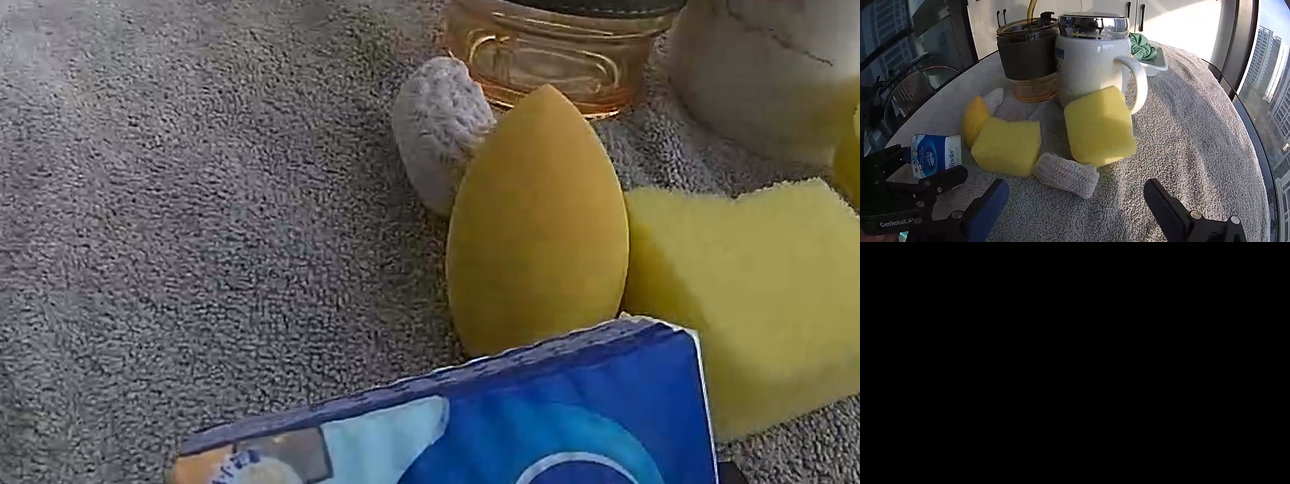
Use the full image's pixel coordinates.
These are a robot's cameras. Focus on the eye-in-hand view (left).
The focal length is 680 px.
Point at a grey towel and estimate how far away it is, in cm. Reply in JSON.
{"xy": [44, 208], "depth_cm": 16.5}
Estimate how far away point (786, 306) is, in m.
0.133
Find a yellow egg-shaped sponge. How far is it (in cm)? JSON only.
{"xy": [532, 240], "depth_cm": 13.1}
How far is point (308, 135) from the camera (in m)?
0.196
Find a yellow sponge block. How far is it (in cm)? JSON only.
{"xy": [769, 296], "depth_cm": 13.4}
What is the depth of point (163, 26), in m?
0.239
